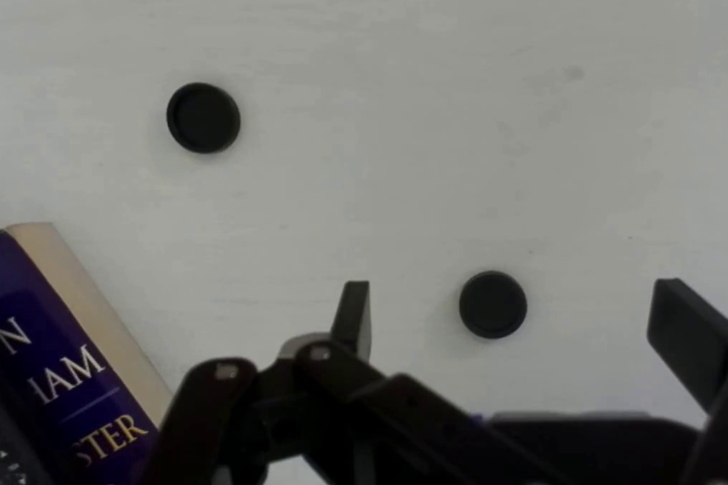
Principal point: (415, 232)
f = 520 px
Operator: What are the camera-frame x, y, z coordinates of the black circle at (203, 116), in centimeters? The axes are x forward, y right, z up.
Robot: (23.9, -9.6, 5.3)
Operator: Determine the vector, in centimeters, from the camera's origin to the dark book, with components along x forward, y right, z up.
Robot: (23.1, -16.4, -4.5)
